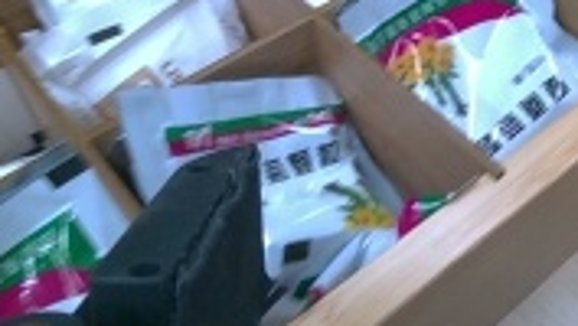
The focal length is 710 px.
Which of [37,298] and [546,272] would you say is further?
[546,272]

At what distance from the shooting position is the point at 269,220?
174mm

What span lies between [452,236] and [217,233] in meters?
0.083

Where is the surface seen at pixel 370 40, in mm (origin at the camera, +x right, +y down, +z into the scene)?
(23, -34, 198)

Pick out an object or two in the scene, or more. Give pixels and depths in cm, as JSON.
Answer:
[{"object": "green-and-white sachets", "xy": [481, 66], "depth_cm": 20.4}]

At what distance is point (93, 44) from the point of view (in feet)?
0.700

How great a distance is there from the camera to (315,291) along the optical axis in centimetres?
15.5

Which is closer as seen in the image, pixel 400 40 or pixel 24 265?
pixel 24 265

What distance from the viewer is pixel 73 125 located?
0.580 feet

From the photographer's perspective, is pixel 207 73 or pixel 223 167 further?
pixel 207 73

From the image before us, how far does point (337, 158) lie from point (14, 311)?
86 mm

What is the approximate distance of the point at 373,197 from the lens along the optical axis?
0.634 feet

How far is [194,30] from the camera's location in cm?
22.3

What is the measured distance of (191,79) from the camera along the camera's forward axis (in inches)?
7.08

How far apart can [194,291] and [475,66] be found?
15.2 cm

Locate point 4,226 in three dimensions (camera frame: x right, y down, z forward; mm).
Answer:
(-62, 14, 169)

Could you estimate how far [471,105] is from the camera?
0.660ft

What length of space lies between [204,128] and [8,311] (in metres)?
0.059
